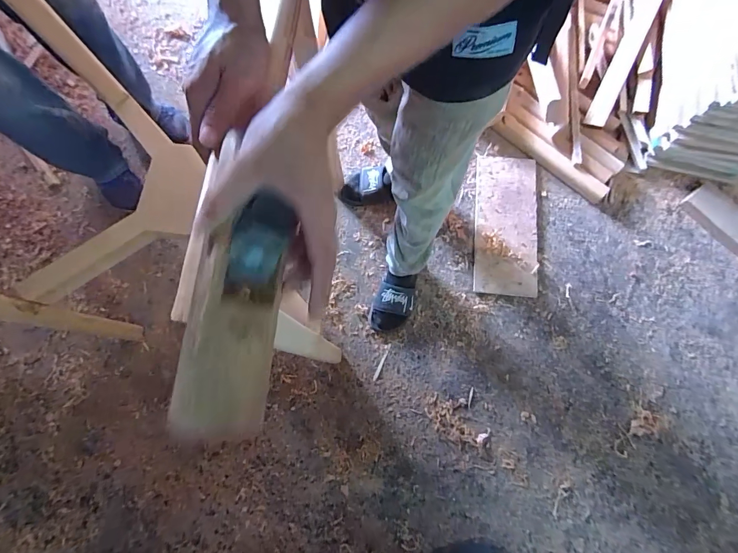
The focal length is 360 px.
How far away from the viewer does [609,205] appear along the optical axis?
3.379 feet

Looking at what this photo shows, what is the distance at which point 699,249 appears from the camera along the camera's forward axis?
1.00 meters

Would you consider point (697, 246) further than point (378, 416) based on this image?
Yes

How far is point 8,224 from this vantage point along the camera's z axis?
1.05 meters

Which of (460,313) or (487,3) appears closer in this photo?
(487,3)

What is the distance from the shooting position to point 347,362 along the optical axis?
3.098ft

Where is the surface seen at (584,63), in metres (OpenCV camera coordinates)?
(0.638, -0.631, 1.074)

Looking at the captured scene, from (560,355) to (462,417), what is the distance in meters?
0.30

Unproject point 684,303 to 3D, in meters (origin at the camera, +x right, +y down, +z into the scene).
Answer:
(0.842, 0.072, 0.968)

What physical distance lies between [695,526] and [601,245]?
0.69 m

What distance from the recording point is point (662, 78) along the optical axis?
3.411 feet

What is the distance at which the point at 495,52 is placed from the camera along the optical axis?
0.38 meters

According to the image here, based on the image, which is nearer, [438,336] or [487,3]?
[487,3]

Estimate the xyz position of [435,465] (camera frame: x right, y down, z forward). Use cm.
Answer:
(16.0, 45.5, 87.3)

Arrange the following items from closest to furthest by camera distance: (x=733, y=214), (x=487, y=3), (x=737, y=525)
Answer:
(x=487, y=3) → (x=737, y=525) → (x=733, y=214)

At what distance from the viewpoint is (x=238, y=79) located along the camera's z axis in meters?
0.29

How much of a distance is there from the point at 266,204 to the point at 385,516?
863 mm

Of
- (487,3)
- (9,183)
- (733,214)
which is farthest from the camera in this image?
(9,183)

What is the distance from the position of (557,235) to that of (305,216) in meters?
0.96

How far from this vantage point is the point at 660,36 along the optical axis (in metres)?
1.05

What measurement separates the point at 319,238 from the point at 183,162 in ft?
2.30

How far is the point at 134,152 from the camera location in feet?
3.70

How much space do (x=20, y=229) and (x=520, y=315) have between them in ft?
4.65
